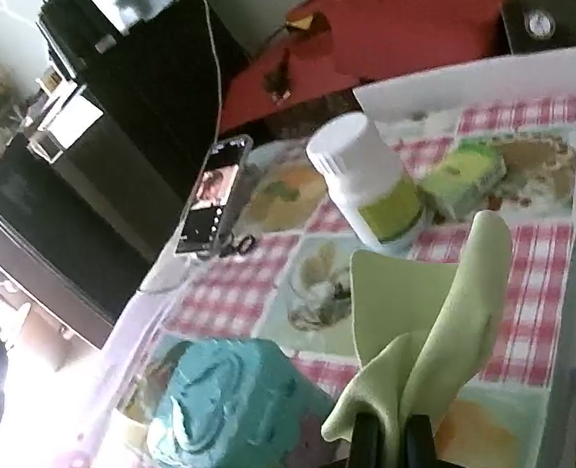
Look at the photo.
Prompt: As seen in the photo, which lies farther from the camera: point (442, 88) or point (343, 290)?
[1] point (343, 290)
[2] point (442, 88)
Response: 2

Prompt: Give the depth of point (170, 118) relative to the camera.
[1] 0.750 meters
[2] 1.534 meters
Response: 1

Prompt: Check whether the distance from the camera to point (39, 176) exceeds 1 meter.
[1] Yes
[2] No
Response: 2

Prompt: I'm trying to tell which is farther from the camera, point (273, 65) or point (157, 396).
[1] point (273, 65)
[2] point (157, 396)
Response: 1

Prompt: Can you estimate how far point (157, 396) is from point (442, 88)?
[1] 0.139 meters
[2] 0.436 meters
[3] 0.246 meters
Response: 2

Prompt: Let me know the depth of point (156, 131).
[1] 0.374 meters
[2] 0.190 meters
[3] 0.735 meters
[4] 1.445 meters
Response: 3

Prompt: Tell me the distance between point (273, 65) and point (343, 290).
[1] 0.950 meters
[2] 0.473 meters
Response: 2

